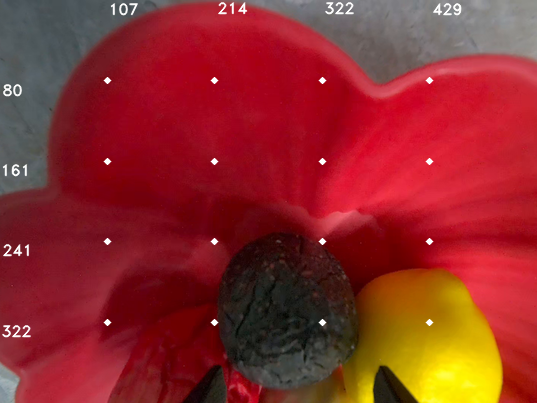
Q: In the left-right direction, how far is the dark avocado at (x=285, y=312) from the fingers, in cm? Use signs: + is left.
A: 0.3
